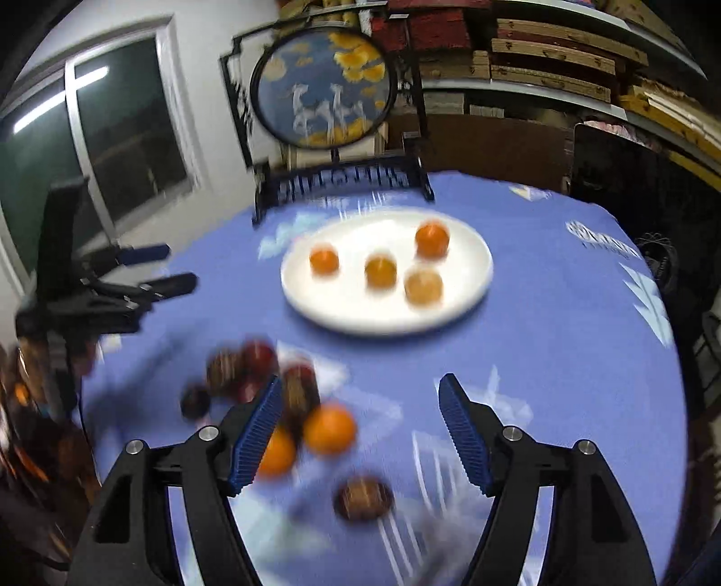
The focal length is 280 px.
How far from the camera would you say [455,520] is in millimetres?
139

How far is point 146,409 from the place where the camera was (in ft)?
0.757

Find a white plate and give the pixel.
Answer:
(342, 310)

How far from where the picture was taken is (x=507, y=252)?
353 millimetres

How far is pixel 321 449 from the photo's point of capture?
0.590 ft

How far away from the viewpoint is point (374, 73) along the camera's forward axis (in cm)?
40.9

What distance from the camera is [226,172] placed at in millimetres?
1271

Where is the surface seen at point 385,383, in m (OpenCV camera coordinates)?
(0.020, 0.067, 0.236)

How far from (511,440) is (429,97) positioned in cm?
138.7

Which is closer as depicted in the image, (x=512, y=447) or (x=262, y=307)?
(x=512, y=447)

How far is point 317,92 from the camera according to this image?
438 mm

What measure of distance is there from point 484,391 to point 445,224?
0.254 meters

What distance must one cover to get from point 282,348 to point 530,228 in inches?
16.45

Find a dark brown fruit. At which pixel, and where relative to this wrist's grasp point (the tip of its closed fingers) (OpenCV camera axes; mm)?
(362, 496), offset (-1, 84, 19)

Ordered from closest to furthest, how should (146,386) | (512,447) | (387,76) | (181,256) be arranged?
(512,447), (146,386), (387,76), (181,256)

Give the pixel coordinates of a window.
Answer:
[126, 131]

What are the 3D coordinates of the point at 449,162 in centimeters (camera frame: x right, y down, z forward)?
(39.4, -65.8, 110.2)

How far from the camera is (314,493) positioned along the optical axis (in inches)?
6.63

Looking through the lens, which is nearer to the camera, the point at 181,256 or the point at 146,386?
the point at 146,386

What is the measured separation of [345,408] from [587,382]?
22.7 centimetres

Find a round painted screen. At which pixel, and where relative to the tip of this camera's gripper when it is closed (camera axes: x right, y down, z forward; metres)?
[322, 90], offset (-0.082, -0.478, 0.307)
